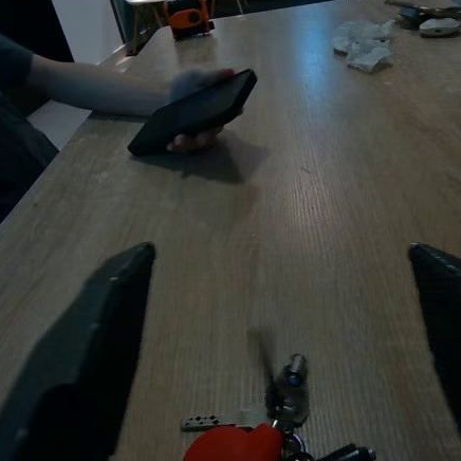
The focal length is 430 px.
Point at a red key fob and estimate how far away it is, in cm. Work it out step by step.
Location: (226, 442)
Endpoints: (194, 442), (281, 442)
Size in the image = 281 - 194 = 87 px
True size ~ 3.7 cm
Depth = focal length * true size / size in the image = 430 * 3.7 / 87 = 18.3 cm
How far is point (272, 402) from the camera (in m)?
0.22
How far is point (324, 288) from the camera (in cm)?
27.9
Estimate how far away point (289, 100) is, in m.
0.54
